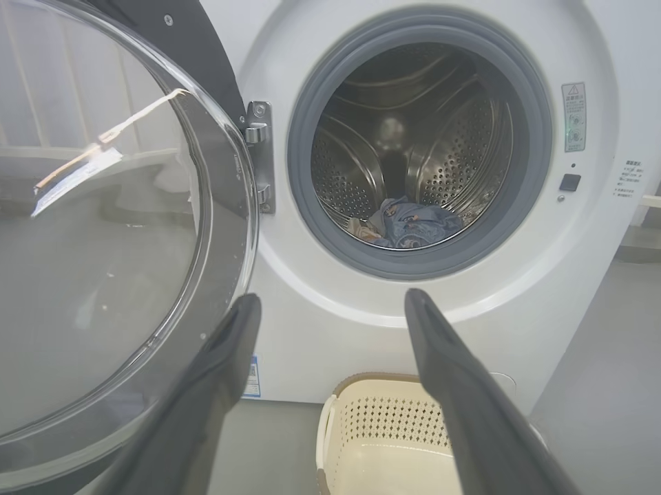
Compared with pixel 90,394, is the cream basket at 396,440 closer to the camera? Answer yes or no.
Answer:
No
